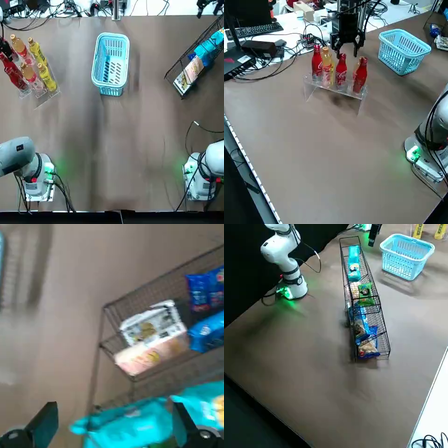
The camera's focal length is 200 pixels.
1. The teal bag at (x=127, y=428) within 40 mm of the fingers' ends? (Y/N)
N
